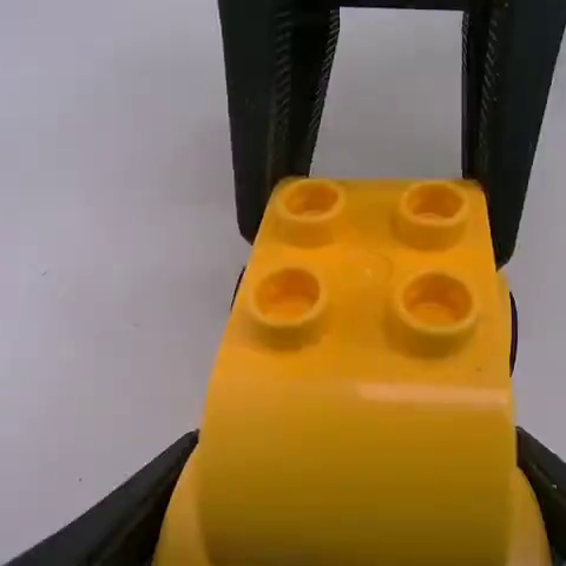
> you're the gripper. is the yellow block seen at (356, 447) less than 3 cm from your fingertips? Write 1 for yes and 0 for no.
0
